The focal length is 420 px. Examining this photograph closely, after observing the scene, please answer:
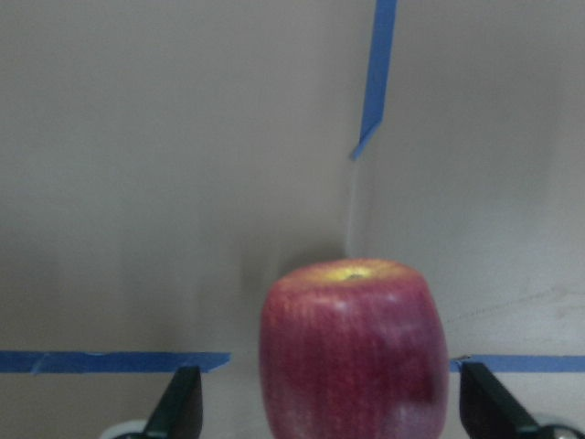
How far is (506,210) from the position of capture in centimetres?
21.5

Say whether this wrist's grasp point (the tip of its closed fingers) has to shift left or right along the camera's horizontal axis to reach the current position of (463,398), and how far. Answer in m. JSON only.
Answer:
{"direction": "right", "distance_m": 0.044}

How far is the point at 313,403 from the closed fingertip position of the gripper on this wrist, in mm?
15

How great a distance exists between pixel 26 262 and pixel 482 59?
0.734ft

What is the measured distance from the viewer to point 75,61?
6.68 inches

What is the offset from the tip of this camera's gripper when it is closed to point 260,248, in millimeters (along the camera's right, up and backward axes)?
(-28, 45, -34)

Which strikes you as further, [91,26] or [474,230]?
[474,230]

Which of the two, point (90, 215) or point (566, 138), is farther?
point (566, 138)

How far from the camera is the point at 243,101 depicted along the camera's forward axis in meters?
0.184

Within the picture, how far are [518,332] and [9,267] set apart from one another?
247 mm

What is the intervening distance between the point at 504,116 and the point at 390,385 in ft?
0.470

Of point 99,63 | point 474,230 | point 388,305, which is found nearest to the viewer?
point 388,305

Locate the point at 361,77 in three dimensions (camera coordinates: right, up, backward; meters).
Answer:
(0.030, 0.065, -0.192)

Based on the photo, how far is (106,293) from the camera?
185 millimetres

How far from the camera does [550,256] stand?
0.224 m

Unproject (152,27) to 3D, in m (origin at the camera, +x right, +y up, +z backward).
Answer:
(-0.058, 0.079, -0.173)

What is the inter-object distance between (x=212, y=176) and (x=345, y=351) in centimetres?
9.3

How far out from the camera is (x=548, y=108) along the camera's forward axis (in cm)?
21.2

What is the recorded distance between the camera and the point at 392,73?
0.194m

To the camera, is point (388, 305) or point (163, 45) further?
point (163, 45)

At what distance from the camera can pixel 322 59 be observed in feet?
0.615

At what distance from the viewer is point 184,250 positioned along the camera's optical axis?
7.42 inches

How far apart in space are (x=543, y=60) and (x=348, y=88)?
0.101 meters

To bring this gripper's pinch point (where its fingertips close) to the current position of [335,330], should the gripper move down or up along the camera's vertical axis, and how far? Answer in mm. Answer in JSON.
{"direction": "up", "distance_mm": 20}

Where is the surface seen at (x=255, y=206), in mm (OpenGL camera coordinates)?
(-18, 7, -191)

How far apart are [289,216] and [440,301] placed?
90 mm

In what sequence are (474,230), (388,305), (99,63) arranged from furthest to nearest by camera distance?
1. (474,230)
2. (99,63)
3. (388,305)
